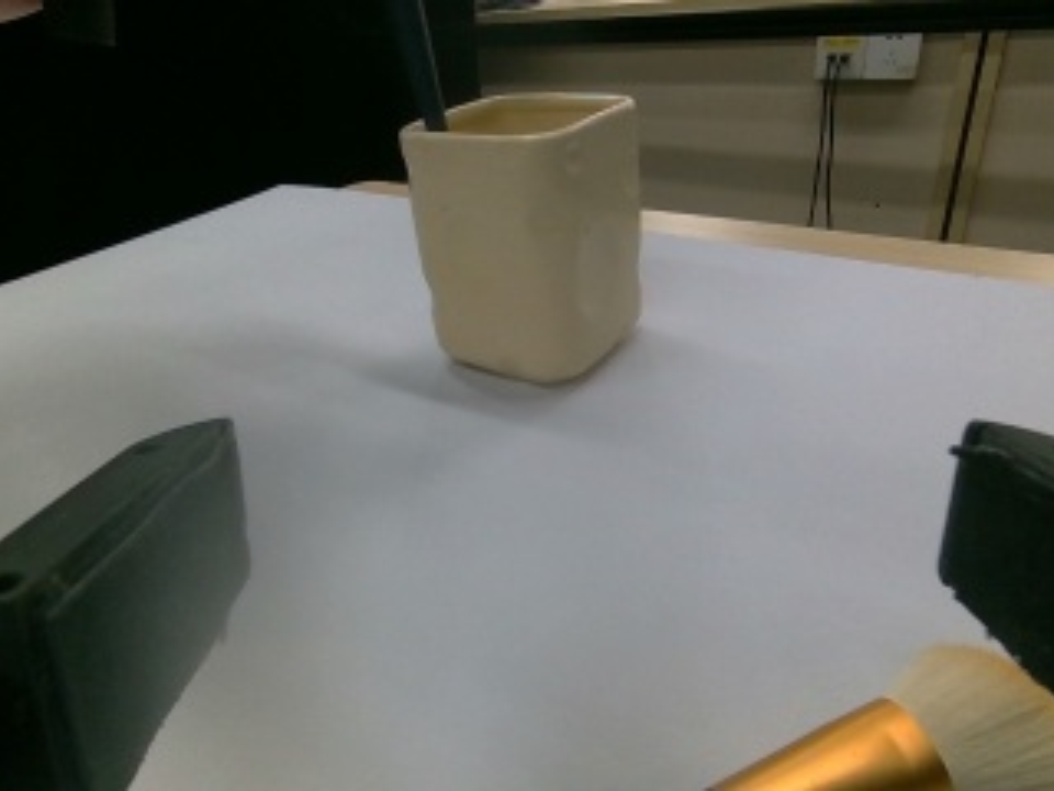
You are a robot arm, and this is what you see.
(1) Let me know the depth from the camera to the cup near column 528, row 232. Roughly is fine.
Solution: 27 cm
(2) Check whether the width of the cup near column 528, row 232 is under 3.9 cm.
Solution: nope
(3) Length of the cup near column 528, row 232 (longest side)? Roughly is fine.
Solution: 14 cm
